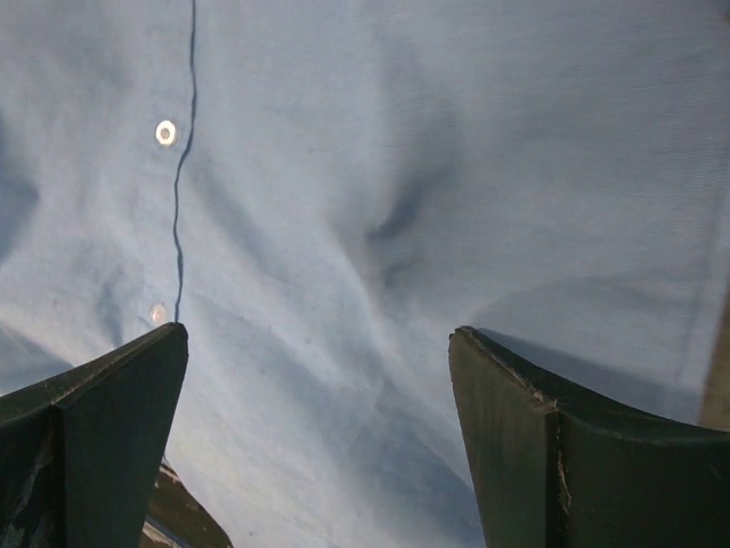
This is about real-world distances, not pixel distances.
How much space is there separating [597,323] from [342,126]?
10.0 cm

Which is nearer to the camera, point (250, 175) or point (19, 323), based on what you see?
point (250, 175)

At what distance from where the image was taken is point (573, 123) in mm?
132

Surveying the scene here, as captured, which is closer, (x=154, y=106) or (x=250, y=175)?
(x=250, y=175)

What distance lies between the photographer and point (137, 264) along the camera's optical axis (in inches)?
10.19

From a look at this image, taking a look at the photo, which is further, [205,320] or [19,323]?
[19,323]

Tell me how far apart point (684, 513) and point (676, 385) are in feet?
0.318

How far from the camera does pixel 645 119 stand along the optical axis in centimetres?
12.6

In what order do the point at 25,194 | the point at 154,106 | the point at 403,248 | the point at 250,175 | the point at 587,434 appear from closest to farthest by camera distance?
1. the point at 587,434
2. the point at 403,248
3. the point at 250,175
4. the point at 154,106
5. the point at 25,194

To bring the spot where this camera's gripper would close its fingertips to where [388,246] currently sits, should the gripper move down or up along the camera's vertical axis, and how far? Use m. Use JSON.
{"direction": "up", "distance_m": 0.028}

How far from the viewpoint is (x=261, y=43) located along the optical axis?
0.597 ft

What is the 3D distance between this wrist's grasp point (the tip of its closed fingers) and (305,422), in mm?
72

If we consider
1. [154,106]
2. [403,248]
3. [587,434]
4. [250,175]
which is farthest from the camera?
[154,106]

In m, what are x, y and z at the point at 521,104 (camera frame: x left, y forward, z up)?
(-0.042, 0.135, 0.046)

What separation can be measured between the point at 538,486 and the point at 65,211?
0.295 meters

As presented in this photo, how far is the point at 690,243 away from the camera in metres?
0.130

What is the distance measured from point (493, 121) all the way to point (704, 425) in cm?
10.3

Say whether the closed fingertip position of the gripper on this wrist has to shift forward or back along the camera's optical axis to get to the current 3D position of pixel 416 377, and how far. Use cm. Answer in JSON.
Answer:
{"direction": "forward", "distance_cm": 2.9}

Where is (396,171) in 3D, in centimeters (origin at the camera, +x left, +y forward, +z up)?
(-1.0, 15.7, 3.2)

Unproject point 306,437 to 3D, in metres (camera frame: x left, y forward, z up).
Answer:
(0.025, 0.204, -0.068)

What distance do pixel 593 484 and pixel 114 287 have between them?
26.8cm

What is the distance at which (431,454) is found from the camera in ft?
0.596

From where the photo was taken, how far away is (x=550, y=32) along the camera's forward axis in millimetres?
128

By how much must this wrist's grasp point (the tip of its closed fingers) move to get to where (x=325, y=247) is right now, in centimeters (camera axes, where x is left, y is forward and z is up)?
(0.1, 3.7, 2.8)

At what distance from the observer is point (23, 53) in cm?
25.3

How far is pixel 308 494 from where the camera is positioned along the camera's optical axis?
20.9cm

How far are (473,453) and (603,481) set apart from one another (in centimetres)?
6.1
